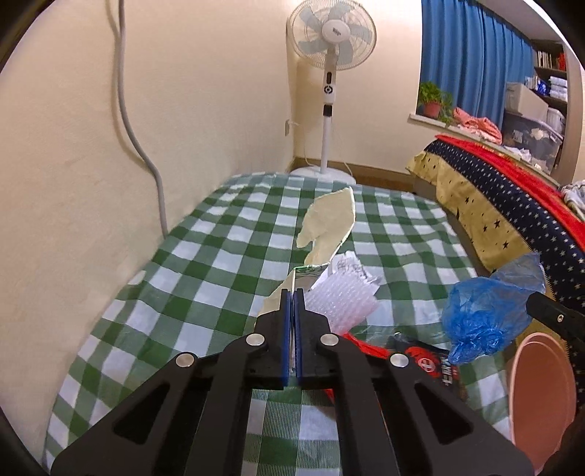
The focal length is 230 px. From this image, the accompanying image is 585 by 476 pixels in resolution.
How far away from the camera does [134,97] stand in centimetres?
17.7

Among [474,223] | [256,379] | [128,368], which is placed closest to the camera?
[256,379]

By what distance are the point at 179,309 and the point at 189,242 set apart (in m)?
0.108

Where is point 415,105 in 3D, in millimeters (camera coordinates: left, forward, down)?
(-788, 1104, -857)

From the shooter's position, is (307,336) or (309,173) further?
(309,173)

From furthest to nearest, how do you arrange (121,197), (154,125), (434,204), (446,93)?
(446,93)
(434,204)
(154,125)
(121,197)

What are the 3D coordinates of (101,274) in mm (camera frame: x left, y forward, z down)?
(218, 186, 40)

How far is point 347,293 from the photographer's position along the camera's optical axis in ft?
0.620

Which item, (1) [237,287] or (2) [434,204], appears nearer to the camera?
(1) [237,287]

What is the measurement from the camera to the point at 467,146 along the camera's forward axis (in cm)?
62.8

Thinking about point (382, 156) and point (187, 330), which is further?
point (382, 156)

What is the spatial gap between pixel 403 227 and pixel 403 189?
1.107 meters

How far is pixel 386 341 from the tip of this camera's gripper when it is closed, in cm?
12.9

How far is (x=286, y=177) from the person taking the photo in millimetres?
470

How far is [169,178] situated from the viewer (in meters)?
0.295

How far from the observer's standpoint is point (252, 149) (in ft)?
2.125

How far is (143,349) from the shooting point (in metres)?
0.152

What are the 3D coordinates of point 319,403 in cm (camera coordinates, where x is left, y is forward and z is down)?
(-2.2, 14.7, 13.3)

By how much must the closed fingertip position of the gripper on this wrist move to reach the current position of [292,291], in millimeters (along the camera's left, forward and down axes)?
(0, -9, -6)

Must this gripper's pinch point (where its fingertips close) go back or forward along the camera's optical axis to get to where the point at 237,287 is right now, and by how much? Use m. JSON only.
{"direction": "forward", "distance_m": 0.112}

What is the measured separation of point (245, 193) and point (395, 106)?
4.172 feet

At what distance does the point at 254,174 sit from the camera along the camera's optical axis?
0.495 meters

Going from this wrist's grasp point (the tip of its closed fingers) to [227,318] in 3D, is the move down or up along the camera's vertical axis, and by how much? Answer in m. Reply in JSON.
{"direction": "down", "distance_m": 0.042}

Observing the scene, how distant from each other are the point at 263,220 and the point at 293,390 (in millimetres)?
257

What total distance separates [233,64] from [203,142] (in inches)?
8.93

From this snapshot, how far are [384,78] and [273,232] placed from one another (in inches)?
52.72

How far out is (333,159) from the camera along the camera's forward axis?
1.411m
